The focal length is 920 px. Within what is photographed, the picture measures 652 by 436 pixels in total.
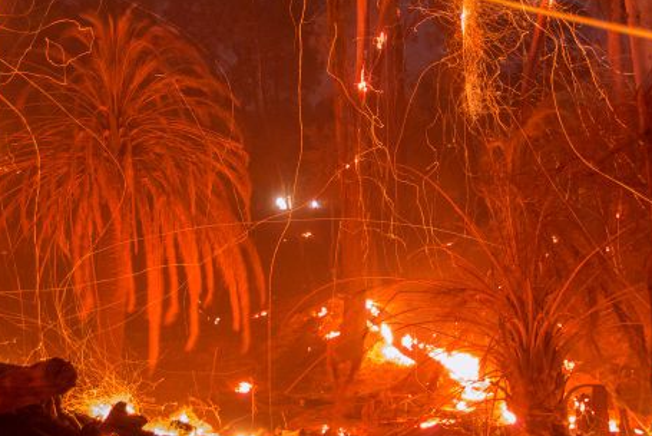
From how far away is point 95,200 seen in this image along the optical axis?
1285 cm

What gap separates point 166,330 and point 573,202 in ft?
36.4

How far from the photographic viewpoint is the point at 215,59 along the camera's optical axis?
36.3 metres

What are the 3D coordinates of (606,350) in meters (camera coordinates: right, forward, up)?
(4.44, 15.27, -2.06)

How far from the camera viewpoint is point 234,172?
45.6 ft

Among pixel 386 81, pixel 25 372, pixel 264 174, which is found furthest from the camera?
pixel 264 174

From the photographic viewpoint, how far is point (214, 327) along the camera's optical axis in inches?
855

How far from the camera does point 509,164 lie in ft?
33.8

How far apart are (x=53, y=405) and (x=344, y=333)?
27.8 ft

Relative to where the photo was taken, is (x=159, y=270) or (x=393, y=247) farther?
(x=393, y=247)

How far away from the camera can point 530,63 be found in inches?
433

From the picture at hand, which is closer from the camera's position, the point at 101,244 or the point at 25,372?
the point at 25,372

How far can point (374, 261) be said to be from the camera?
53.1 ft

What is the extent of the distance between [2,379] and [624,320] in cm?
742

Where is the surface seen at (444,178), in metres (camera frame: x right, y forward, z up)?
(3.03, 23.92, 1.04)

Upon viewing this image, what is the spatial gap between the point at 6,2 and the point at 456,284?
1880 centimetres

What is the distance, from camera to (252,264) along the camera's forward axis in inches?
603

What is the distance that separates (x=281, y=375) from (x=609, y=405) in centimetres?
702

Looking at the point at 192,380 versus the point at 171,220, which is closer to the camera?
the point at 171,220

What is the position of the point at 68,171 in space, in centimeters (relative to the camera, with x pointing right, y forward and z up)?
(-365, 1292, 66)

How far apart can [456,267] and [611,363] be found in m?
4.32

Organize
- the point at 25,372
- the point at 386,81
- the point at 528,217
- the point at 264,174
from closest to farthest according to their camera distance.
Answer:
1. the point at 25,372
2. the point at 528,217
3. the point at 386,81
4. the point at 264,174

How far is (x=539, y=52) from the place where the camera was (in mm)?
14714
